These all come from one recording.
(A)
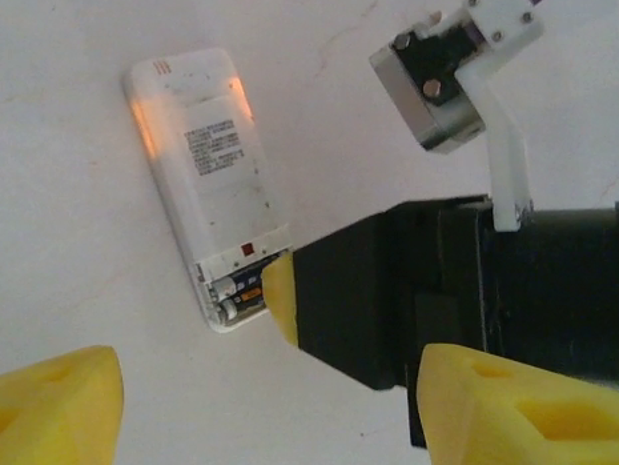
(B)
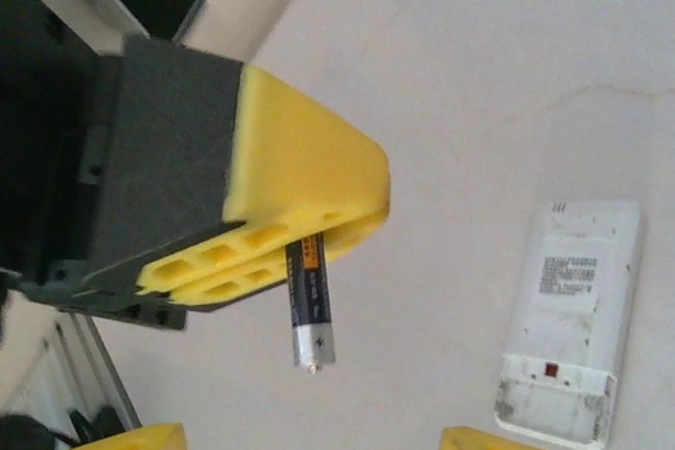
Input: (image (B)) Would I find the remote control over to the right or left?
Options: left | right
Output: right
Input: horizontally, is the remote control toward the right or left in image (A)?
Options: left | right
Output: left
